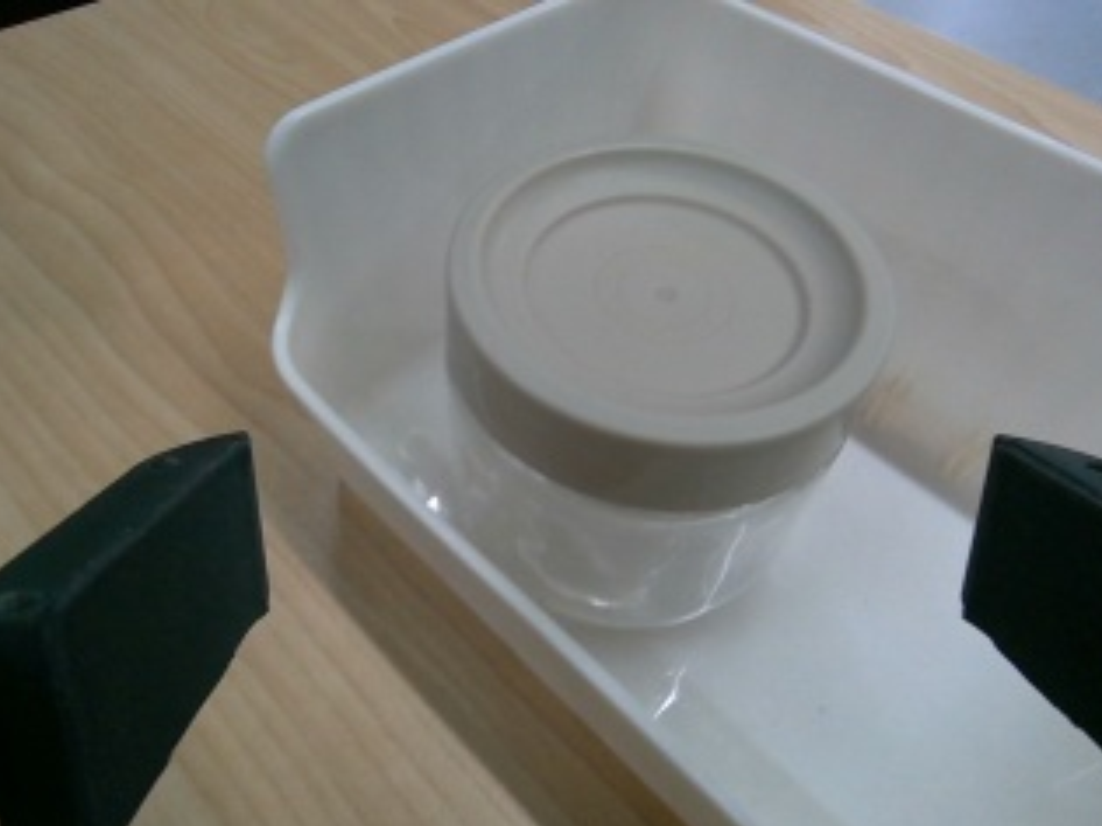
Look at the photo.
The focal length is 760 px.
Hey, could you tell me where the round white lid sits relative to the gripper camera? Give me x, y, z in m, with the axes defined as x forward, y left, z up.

[0.136, -0.023, 0.021]

